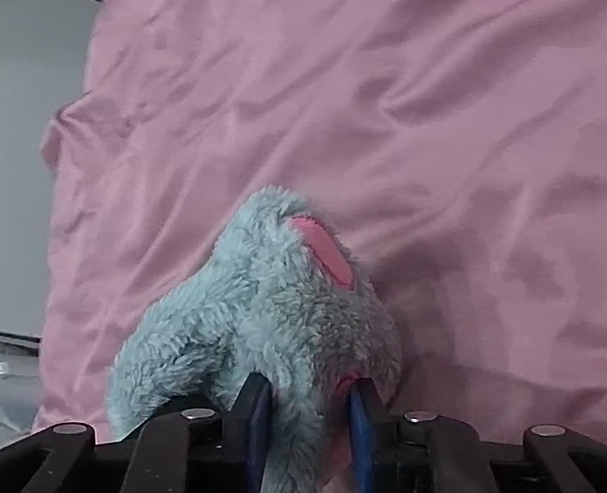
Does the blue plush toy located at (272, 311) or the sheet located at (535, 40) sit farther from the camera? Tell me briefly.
The sheet is the farther one.
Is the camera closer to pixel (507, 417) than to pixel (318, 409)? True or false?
false
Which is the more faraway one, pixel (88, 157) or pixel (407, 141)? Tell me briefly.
Pixel (88, 157), by depth.
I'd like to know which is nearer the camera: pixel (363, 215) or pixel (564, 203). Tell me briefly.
Looks like pixel (564, 203).
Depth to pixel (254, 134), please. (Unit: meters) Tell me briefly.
The camera is 0.294 m from pixel (254, 134).
